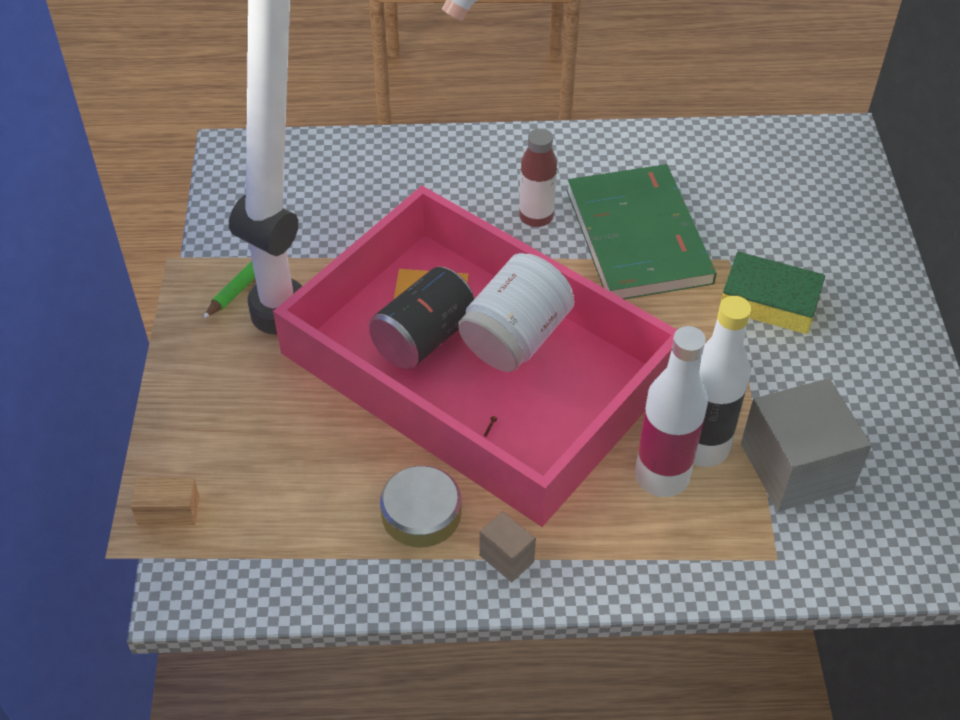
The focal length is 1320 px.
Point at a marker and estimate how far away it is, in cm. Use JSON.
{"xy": [231, 290], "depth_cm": 157.4}
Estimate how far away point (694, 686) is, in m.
2.107
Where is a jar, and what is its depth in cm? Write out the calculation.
Pixel: (516, 312)
Edge pixels: (478, 356), (555, 268)
Span in the image = √((555 − 478)² + (356 − 268)²) = 117 px
True span ≈ 12.9 cm
Depth = focal length × true span ÷ span in the image = 1320 × 12.9 ÷ 117 = 145.5 cm
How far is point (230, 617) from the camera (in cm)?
132.1
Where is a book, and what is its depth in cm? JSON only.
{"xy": [640, 232], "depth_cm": 163.1}
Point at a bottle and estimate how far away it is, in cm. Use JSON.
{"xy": [538, 179], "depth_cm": 160.2}
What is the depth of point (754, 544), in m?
1.376
